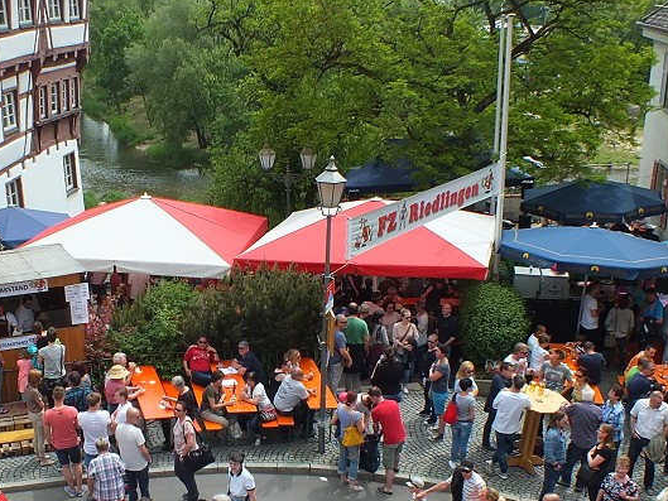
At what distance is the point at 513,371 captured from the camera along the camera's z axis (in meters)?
12.9

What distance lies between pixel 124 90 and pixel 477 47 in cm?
4255

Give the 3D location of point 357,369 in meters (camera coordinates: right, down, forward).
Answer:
(0.39, 1.98, 14.97)

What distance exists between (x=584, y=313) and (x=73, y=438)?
9.78m

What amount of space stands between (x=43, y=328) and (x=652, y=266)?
1031 centimetres

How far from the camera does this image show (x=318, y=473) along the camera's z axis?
40.6 ft

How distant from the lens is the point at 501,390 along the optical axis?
12368 millimetres

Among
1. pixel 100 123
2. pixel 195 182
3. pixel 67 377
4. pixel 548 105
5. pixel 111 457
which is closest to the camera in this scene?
pixel 111 457

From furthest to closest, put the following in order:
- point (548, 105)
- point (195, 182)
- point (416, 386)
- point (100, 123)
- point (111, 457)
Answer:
point (100, 123) → point (195, 182) → point (548, 105) → point (416, 386) → point (111, 457)

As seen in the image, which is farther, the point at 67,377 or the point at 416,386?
the point at 416,386

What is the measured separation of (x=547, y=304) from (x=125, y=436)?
957 cm

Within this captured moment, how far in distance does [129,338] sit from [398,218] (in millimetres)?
4933

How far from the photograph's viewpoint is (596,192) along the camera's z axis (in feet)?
71.0

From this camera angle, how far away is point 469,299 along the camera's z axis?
16.4 meters

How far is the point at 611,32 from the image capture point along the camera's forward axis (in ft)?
71.9

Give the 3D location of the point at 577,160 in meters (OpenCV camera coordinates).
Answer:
(5.63, -2.03, 22.36)

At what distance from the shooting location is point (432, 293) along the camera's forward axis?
55.6 ft

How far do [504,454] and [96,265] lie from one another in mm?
7639

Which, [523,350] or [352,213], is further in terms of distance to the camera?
[352,213]

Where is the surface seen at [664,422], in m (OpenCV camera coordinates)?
(4.19, 2.22, 11.96)

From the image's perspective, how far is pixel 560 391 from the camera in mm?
13119

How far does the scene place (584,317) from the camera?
1692 cm

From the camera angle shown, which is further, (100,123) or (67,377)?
(100,123)
